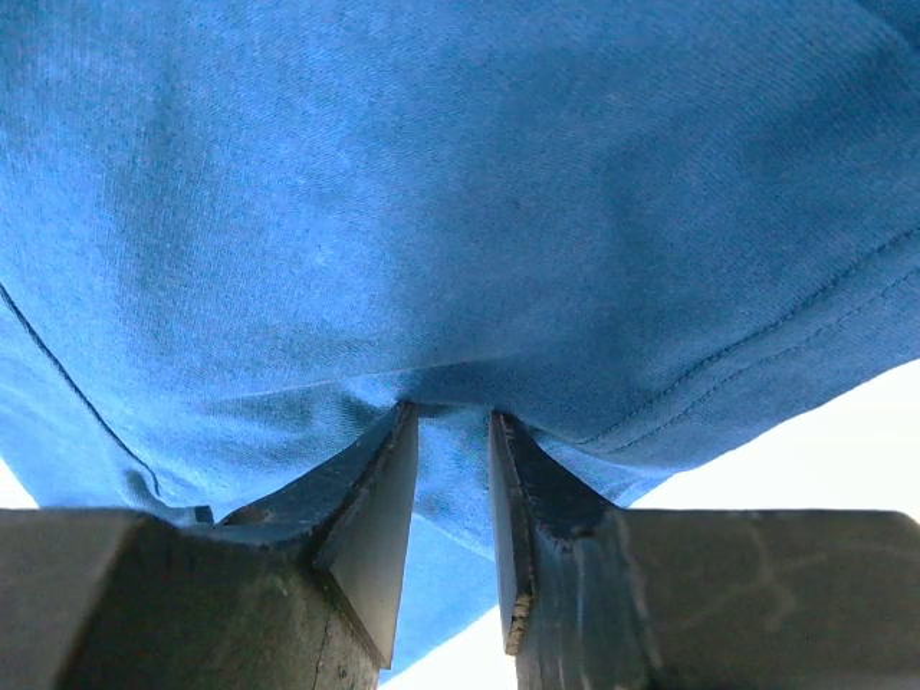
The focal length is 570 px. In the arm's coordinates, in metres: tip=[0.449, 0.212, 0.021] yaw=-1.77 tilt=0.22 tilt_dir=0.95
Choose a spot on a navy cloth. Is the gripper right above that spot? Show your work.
Navy cloth: pixel (621, 223)
Spot straight below the gripper: (451, 412)
Error right in the picture ≈ 0.034 m
Error up in the picture ≈ 0.059 m
Picture right, in the arm's axes = (cos(yaw), sin(yaw)) = (cos(-1.77), sin(-1.77)) = (-0.198, -0.980)
Picture up, in the arm's axes = (-sin(yaw), cos(yaw)) = (0.980, -0.198)
Move = error right * picture right + error up * picture up = 0.034 * (-0.198, -0.980) + 0.059 * (0.980, -0.198) = (0.051, -0.045) m
Target = tip + move = (0.449, 0.212) + (0.051, -0.045) = (0.500, 0.167) m
Distance to move = sqrt(0.051^2 + (-0.045)^2) = 0.068 m
Lined up (within 0.02 m)? 0.068 >= 0.02, so no
